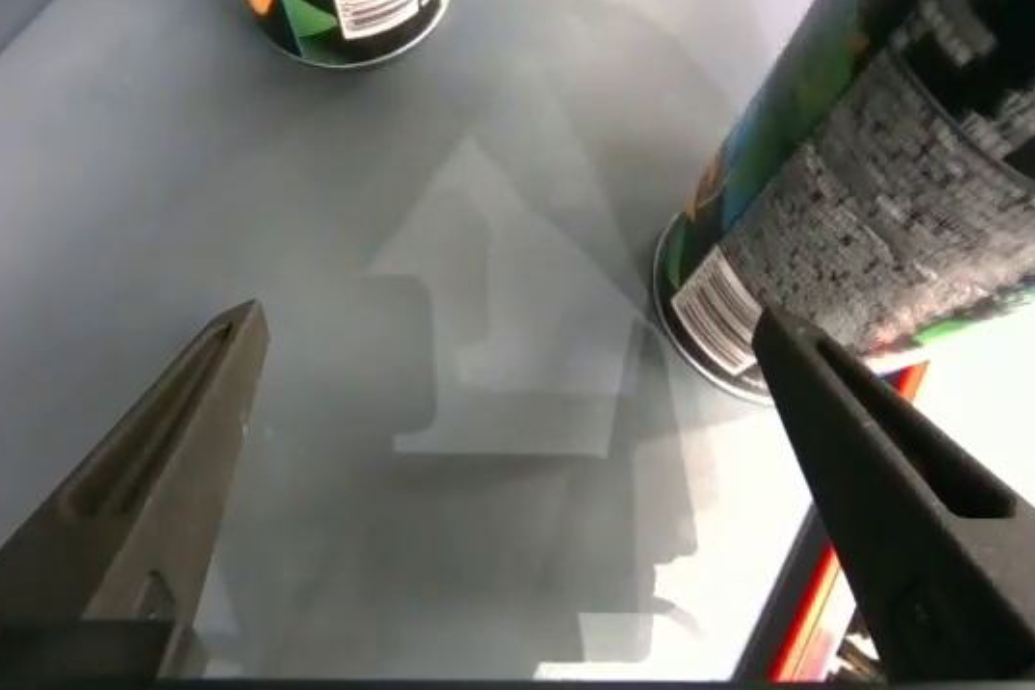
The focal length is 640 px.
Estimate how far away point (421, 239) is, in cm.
19.1
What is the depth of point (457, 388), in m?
0.177
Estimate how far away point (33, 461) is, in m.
0.177
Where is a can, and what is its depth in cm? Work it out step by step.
Location: (334, 31)
Opposite edges: (265, 32), (430, 32)
Size in pixels = 430 - 265 = 165 px
Real size ~ 5.2 cm
Depth = focal length * real size / size in pixels = 640 * 5.2 / 165 = 20.2 cm
